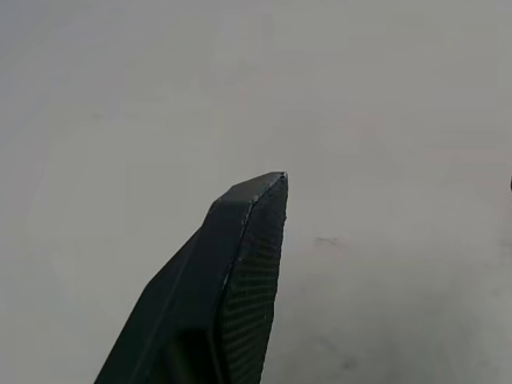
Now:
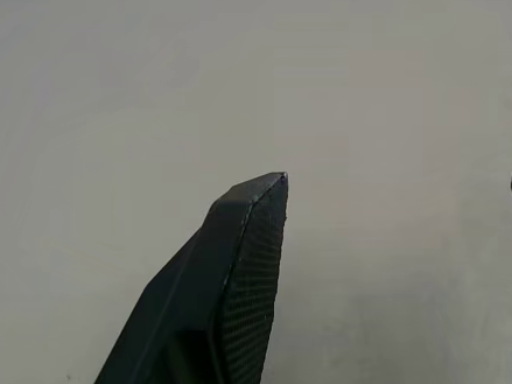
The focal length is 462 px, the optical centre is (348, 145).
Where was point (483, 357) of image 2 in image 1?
out of view
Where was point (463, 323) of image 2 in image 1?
out of view
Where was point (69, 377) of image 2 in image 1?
hidden
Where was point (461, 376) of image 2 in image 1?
out of view
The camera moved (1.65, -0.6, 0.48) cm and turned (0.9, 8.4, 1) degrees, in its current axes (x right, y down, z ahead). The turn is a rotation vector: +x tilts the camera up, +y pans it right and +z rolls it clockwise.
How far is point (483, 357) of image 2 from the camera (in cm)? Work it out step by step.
Match in image 1: out of view, so can't triangulate
Depth by eye ≈ 15.8 cm
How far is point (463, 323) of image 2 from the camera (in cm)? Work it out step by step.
Match in image 1: out of view, so can't triangulate
Depth by eye ≈ 16.4 cm
